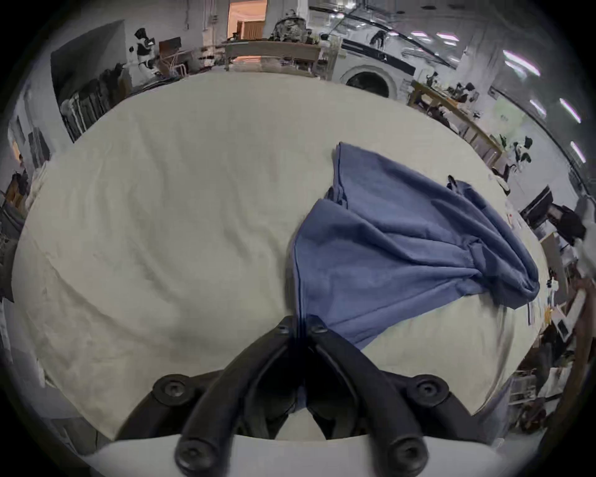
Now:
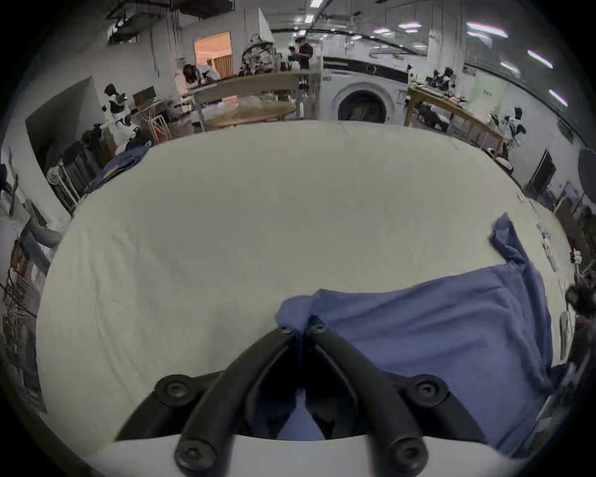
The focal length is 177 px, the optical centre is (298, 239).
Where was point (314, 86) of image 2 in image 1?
[331, 61]
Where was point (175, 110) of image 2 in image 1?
[198, 62]
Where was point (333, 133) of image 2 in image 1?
[331, 87]
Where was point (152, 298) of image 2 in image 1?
[190, 120]
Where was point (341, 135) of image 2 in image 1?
[337, 89]
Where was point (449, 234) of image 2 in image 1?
[396, 139]
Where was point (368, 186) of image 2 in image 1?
[342, 107]
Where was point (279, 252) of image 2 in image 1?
[278, 110]
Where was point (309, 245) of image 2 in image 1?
[296, 112]
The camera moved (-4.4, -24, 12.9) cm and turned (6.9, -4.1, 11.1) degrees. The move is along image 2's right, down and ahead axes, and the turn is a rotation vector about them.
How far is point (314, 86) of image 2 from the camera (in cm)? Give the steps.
In image 1: (331, 61)
Lens distortion: too large to triangulate
Estimated depth ≈ 82.0 cm
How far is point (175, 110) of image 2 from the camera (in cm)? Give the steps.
In image 1: (198, 62)
Lens distortion: too large to triangulate
Estimated depth ≈ 319.7 cm
